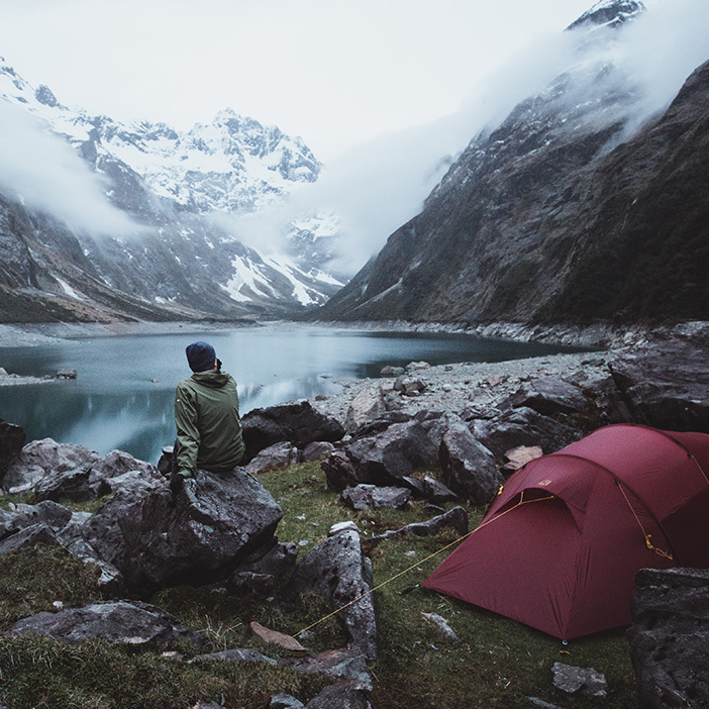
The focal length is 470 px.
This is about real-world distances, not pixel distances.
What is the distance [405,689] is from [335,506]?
20.4ft

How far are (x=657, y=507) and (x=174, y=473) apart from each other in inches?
269

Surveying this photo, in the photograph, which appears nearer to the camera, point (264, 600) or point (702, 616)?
point (702, 616)

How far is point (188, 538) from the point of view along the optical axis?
604cm

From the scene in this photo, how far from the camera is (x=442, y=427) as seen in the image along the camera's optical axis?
13483 millimetres

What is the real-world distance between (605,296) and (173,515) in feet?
260

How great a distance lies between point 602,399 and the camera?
45.4 feet

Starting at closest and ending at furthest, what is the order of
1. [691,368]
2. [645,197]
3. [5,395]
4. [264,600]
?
[264,600] → [691,368] → [5,395] → [645,197]

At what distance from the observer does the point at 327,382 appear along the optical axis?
47257mm

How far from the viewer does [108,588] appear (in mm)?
6042

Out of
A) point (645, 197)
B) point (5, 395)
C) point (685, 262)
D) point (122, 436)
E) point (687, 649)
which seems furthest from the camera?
point (645, 197)

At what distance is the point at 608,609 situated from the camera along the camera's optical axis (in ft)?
20.7

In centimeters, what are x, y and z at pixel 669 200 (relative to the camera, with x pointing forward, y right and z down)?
(6608, 4410, -2157)

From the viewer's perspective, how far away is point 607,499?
6.97m

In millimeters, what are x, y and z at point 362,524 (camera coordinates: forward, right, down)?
(9775, 156, 3501)

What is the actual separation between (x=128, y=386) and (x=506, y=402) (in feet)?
133

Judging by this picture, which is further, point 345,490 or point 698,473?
point 345,490

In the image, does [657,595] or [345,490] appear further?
[345,490]

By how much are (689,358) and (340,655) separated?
11.1 meters

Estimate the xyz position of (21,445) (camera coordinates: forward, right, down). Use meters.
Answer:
(17.41, -12.20, 3.36)

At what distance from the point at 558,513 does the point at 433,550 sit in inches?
92.4

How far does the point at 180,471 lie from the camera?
602 cm

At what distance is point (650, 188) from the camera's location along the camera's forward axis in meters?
73.3
